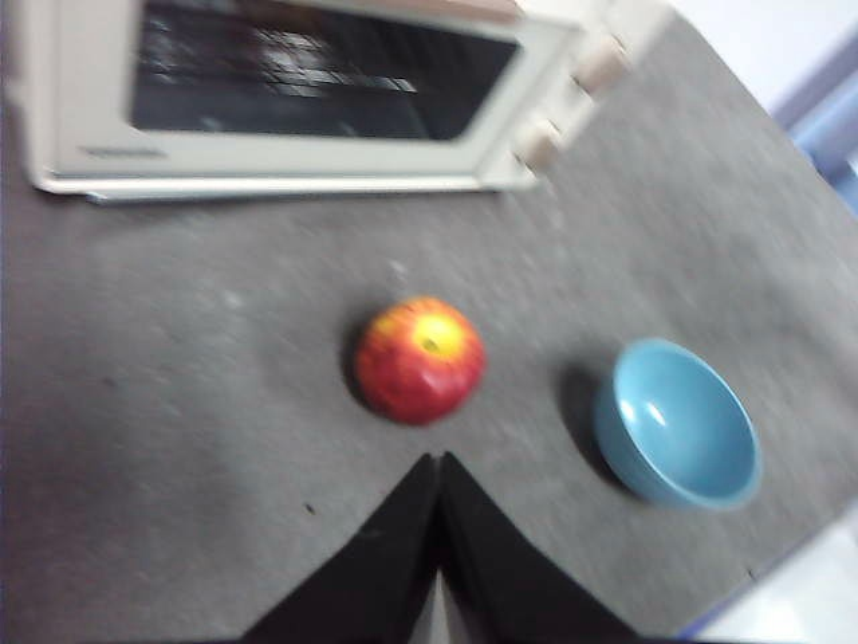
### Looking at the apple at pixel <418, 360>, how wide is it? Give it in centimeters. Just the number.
8.0

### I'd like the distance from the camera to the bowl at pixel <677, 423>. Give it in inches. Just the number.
18.7

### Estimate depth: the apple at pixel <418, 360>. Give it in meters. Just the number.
0.350

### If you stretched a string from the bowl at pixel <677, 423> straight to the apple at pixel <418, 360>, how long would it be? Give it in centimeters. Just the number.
23.9

